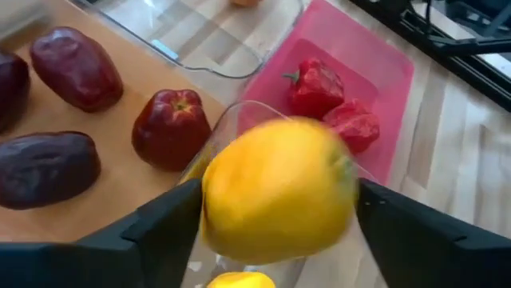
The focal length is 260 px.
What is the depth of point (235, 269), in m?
0.265
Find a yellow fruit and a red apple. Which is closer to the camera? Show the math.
Yellow fruit: pixel (275, 188), depth ≈ 8.6 cm
Red apple: pixel (169, 129), depth ≈ 22.2 cm
Depths: 8.6 < 22.2
Closer to the camera: yellow fruit
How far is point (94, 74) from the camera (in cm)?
24.6
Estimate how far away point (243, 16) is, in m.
0.414
